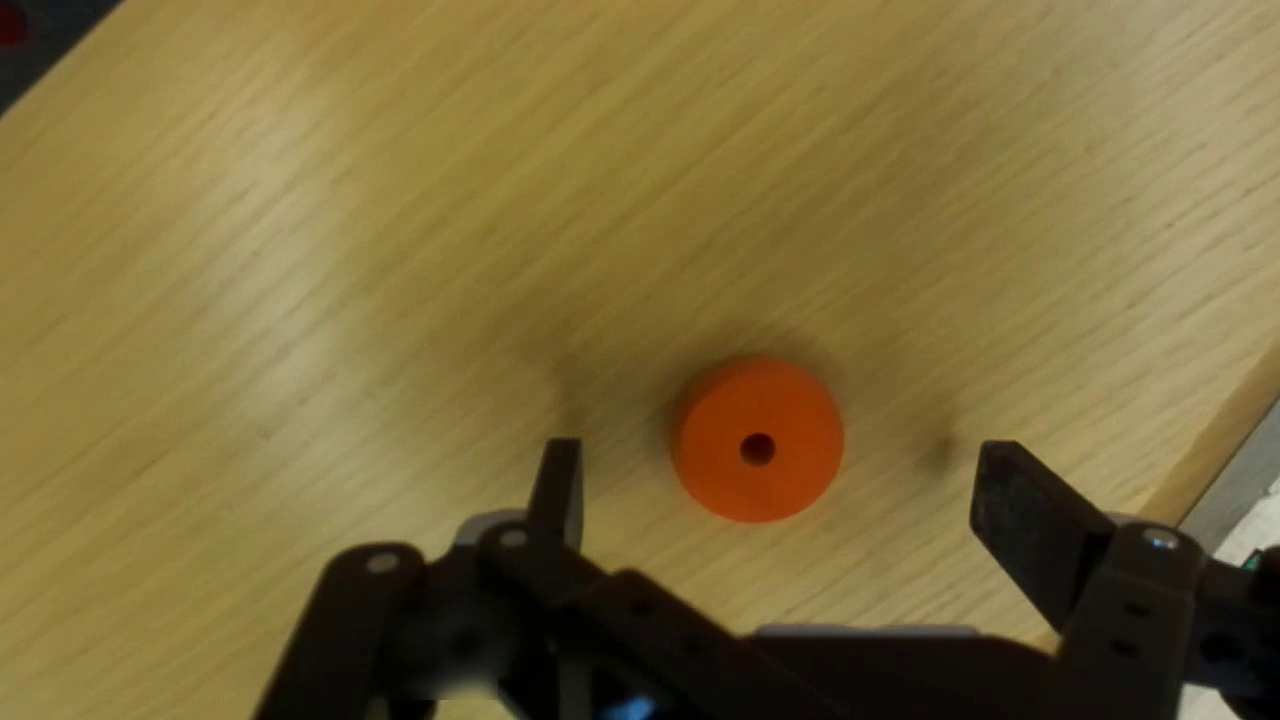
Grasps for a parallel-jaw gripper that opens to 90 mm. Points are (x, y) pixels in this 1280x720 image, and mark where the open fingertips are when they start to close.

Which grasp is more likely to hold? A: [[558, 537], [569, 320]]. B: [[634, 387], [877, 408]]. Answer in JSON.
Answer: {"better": "B", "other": "misses"}

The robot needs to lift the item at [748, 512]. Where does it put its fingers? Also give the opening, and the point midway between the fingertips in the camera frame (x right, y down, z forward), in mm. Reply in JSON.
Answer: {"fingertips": [[630, 481], [881, 385]], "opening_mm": 59, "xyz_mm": [24, 15, 163]}

